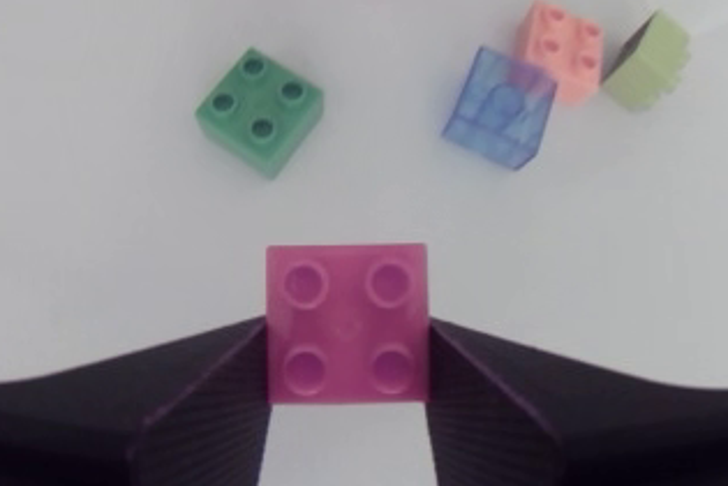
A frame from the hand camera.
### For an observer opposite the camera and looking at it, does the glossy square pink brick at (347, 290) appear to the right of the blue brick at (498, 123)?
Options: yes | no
yes

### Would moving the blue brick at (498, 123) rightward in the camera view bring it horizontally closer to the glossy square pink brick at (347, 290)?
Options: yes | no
no

